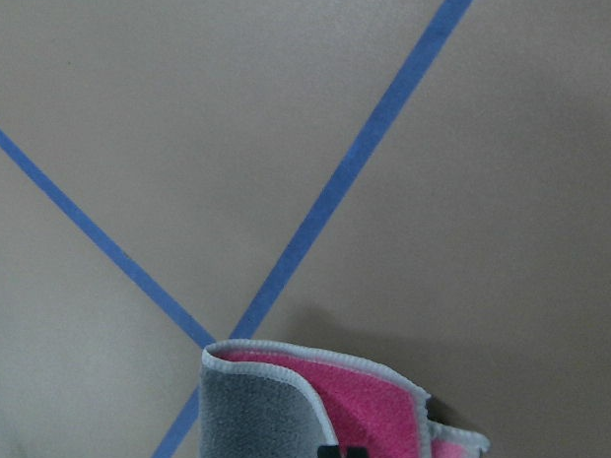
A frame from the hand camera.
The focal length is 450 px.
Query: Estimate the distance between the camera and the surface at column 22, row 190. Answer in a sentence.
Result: The surface at column 22, row 190 sits about 29.9cm away.
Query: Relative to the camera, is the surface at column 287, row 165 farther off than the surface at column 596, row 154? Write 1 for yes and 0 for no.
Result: 1
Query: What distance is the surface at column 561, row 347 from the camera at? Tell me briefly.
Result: Looks like 17.4cm.
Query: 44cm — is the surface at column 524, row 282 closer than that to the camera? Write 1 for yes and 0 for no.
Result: 1
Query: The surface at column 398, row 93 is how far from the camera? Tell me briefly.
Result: 19.4cm or so.
